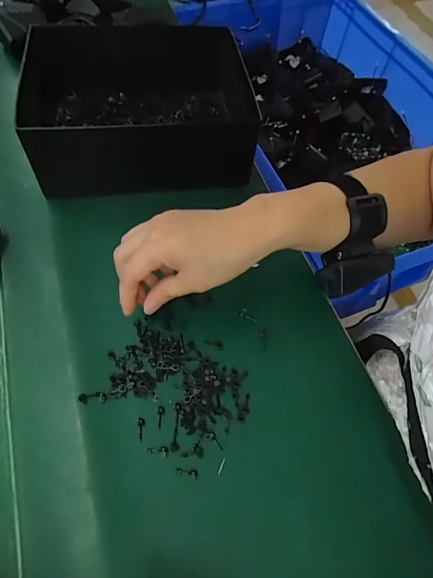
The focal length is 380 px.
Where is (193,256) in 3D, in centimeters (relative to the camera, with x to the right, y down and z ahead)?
(-1.7, -2.3, 27.1)

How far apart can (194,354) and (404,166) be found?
0.256m

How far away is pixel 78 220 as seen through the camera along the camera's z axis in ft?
1.312

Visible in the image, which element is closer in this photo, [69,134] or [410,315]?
[69,134]

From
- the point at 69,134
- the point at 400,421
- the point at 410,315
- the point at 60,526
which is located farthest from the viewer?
the point at 410,315

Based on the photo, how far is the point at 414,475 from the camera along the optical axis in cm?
29.6

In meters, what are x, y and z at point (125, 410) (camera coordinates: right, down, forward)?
(-0.074, 0.099, 0.308)

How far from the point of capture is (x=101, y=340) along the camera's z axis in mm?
333

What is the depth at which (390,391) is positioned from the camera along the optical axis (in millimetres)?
328

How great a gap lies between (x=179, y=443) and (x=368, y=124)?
0.652 metres

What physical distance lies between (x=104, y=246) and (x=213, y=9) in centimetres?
57.2

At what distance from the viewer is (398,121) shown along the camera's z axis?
26.67 inches

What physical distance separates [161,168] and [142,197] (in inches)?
1.69

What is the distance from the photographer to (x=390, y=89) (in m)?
0.687

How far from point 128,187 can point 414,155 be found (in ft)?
0.940

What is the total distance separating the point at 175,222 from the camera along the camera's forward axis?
0.277m

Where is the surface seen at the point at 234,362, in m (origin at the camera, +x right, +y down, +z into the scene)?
(0.016, 0.065, 0.336)

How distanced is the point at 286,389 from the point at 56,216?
290 mm

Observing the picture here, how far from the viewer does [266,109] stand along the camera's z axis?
718 mm

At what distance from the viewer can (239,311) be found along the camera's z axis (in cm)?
36.0

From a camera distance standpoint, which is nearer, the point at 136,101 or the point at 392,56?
the point at 136,101

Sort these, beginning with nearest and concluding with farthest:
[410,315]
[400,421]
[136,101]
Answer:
[400,421]
[410,315]
[136,101]

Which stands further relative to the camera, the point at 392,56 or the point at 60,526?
the point at 392,56
